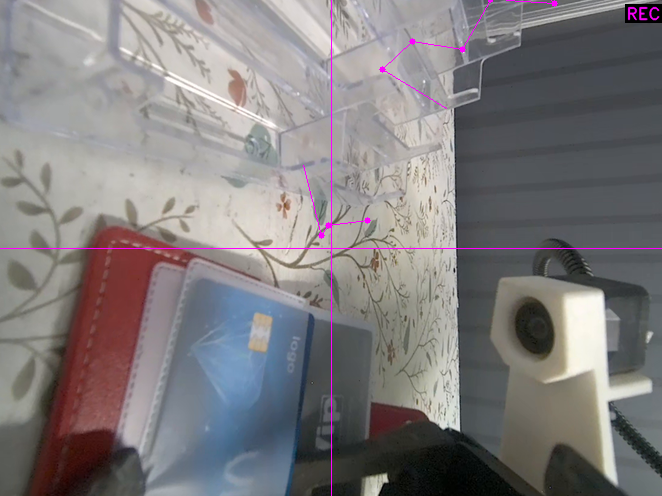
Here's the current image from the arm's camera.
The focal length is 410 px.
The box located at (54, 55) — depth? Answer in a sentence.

The box located at (54, 55) sits about 8.9 centimeters away.

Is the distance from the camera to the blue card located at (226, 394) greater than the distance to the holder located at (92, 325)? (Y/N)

Y.

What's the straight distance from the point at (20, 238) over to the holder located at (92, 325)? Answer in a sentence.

It's about 2.2 centimeters.

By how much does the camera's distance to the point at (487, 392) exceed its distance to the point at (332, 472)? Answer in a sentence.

The point at (487, 392) is farther by 53.8 centimeters.

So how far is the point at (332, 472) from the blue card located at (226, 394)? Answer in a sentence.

That's roughly 5.4 centimeters.

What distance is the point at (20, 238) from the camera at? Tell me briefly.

Looks like 8.4 centimeters.

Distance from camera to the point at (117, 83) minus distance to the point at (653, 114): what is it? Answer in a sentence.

My estimate is -50.1 centimeters.

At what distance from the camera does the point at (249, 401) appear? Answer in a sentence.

It's 12.3 centimeters away.

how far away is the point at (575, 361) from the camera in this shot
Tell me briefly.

12.9 centimeters or so.

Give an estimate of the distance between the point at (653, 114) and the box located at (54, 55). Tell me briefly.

Estimated: 77.1 centimeters.

